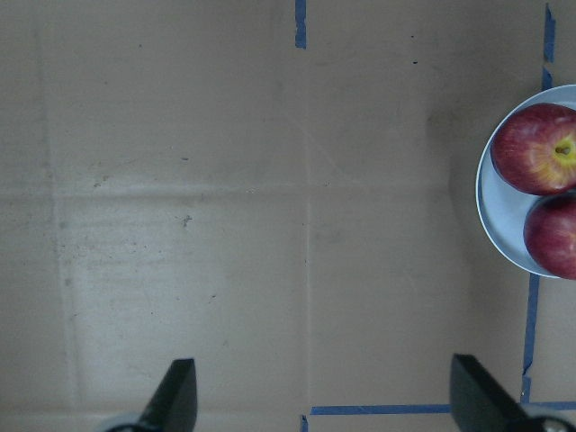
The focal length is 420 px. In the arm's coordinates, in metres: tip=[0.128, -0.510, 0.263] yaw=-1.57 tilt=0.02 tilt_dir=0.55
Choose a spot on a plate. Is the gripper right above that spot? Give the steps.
Plate: at (505, 207)
Spot straight below the gripper: (305, 253)
Error right in the image: about 0.195 m
Error up in the image: about 0.044 m
Image right, in the arm's axes = (cos(yaw), sin(yaw)) = (cos(-1.57), sin(-1.57)) = (0.001, -1.000)
Image up, in the arm's axes = (-sin(yaw), cos(yaw)) = (1.000, 0.001)
Move = error right * image right + error up * image up = 0.195 * (0.001, -1.000) + 0.044 * (1.000, 0.001) = (0.044, -0.195) m
New position = tip + move = (0.128, -0.510) + (0.044, -0.195) = (0.172, -0.705) m
Distance to move = sqrt(0.044^2 + (-0.195)^2) = 0.200 m
Lined up (within 0.02 m)? 0.200 >= 0.02, so no
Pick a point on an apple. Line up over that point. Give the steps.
Apple: at (533, 148)
Spot straight below the gripper: (305, 253)
Error right in the image: about 0.186 m
Error up in the image: about 0.096 m
Image right, in the arm's axes = (cos(yaw), sin(yaw)) = (cos(-1.57), sin(-1.57)) = (0.001, -1.000)
Image up, in the arm's axes = (-sin(yaw), cos(yaw)) = (1.000, 0.001)
Move = error right * image right + error up * image up = 0.186 * (0.001, -1.000) + 0.096 * (1.000, 0.001) = (0.096, -0.186) m
New position = tip + move = (0.128, -0.510) + (0.096, -0.186) = (0.224, -0.696) m
Distance to move = sqrt(0.096^2 + (-0.186)^2) = 0.209 m
Lined up to begin with (within 0.02 m)? 0.209 >= 0.02, so no
